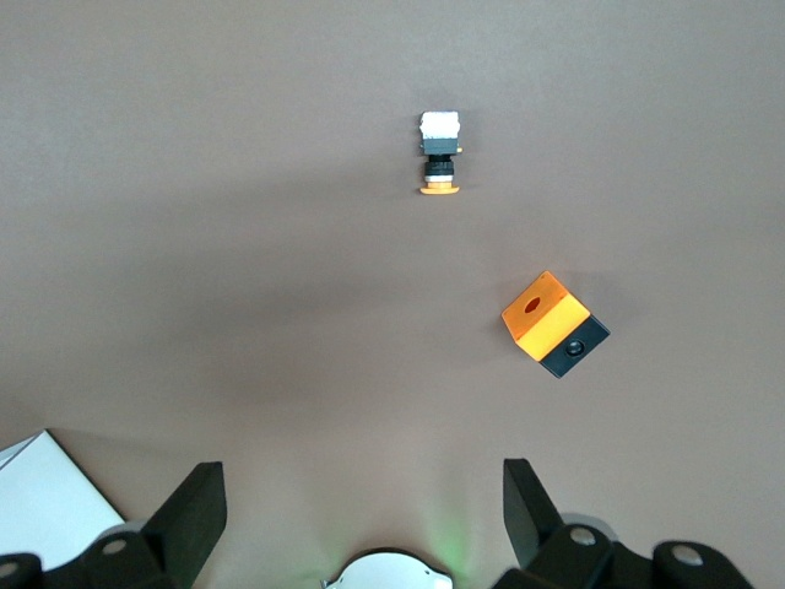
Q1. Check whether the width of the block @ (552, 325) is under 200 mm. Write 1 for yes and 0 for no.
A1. 1

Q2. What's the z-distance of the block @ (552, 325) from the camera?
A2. About 18.2 in.

